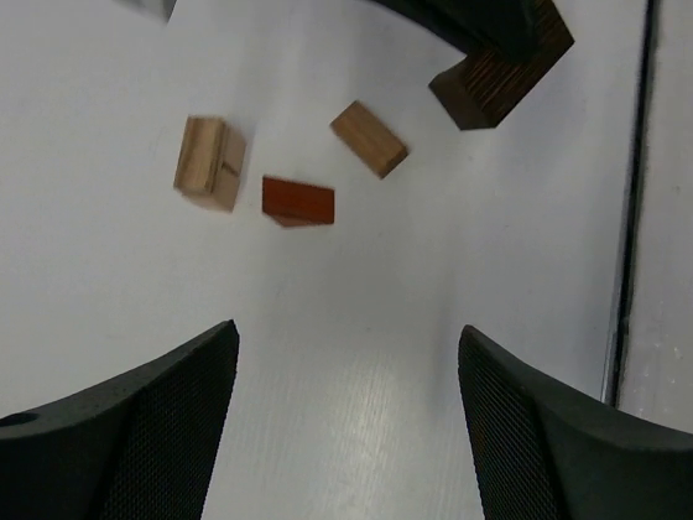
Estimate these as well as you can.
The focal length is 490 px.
How far away does the point at (439, 420) sit from the point where this was shot? Use mm. Digits only.
329
Need depth of the red-brown wedge located at (298, 202) from the camera. Use mm. Digits only.
367
What's the 3D distance the red-brown wedge located at (298, 202) to the point at (178, 109)? Use mm. Digits only.
163
Farther one, the point at (279, 110) or the point at (542, 161)?
point at (279, 110)
camera to the point at (178, 109) distance pls
Use mm. Digits only.
440
Can you measure the point at (279, 110) to the point at (439, 420)? Use mm. Digits only.
278
